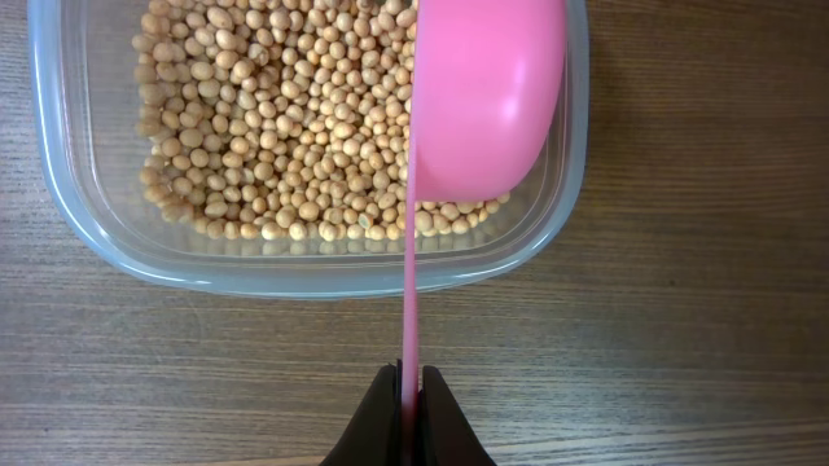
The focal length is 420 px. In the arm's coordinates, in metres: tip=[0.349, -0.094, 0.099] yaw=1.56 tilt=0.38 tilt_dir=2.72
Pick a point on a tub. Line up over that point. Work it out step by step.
Tub: at (78, 221)
Where the gripper would land: (374, 285)
Error right in the image ≈ -0.088 m
Error up in the image ≈ 0.035 m
Image right, in the arm's axes = (cos(yaw), sin(yaw)) = (cos(1.56), sin(1.56)) = (0.011, 1.000)
Image up, in the arm's axes = (-sin(yaw), cos(yaw)) = (-1.000, 0.011)
Move = error right × image right + error up × image up = -0.088 × (0.011, 1.000) + 0.035 × (-1.000, 0.011) = (-0.036, -0.088) m
New position = tip + move = (0.349, -0.094) + (-0.036, -0.088) = (0.313, -0.182) m
Distance to move = √((-0.036)² + (-0.088)²) = 0.095 m
Lined up to begin with (within 0.02 m)? 0.095 ≥ 0.02, so no
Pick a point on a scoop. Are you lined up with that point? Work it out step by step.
Scoop: at (482, 105)
Where the gripper would land: (374, 285)
Error right in the image ≈ 0.016 m
Error up in the image ≈ 0.063 m
Image right, in the arm's axes = (cos(yaw), sin(yaw)) = (cos(1.56), sin(1.56)) = (0.011, 1.000)
Image up, in the arm's axes = (-sin(yaw), cos(yaw)) = (-1.000, 0.011)
Move = error right × image right + error up × image up = 0.016 × (0.011, 1.000) + 0.063 × (-1.000, 0.011) = (-0.063, 0.017) m
New position = tip + move = (0.349, -0.094) + (-0.063, 0.017) = (0.286, -0.077) m
Distance to move = √((-0.063)² + 0.017²) = 0.065 m
Lined up (within 0.02 m)? 0.065 ≥ 0.02, so no
